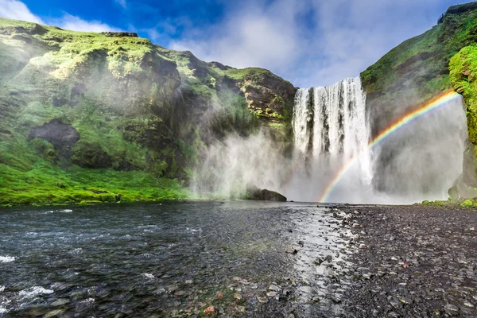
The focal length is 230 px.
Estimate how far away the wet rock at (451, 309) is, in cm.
585.2
